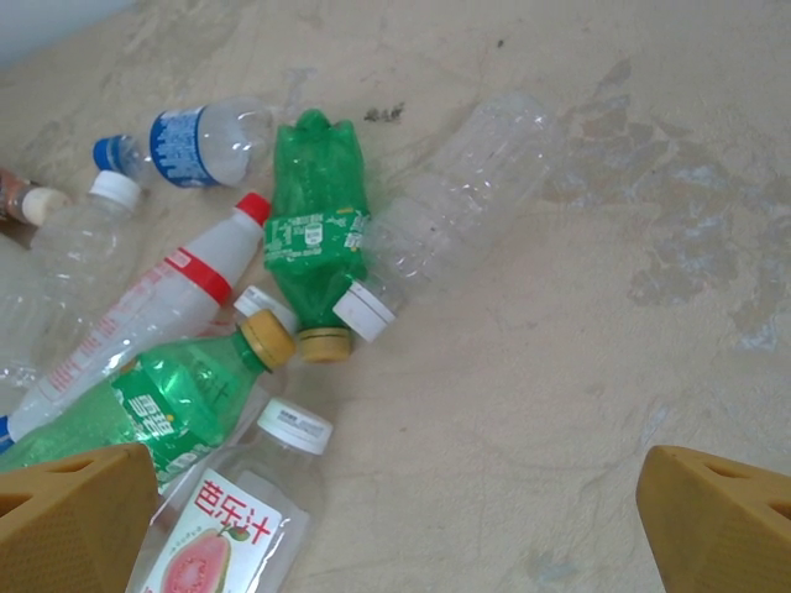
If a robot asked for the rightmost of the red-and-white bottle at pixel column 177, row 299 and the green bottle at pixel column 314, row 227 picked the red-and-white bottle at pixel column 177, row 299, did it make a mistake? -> yes
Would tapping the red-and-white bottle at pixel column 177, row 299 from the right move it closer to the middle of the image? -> no
